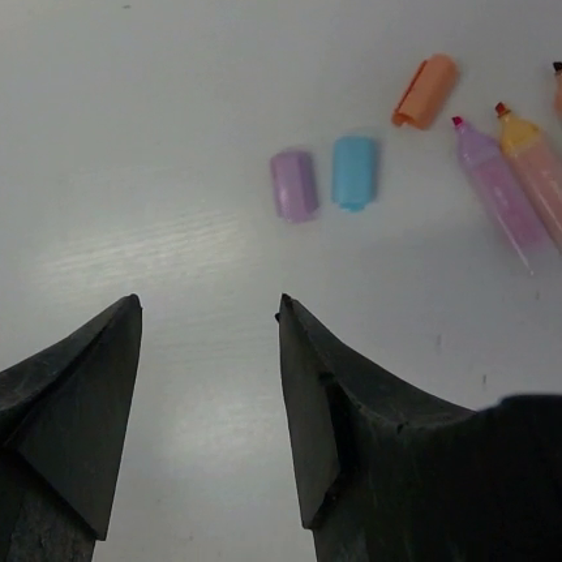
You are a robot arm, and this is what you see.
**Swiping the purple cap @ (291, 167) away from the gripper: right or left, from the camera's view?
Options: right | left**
right

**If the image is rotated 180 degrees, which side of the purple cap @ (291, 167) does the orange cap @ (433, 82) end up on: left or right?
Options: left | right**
left

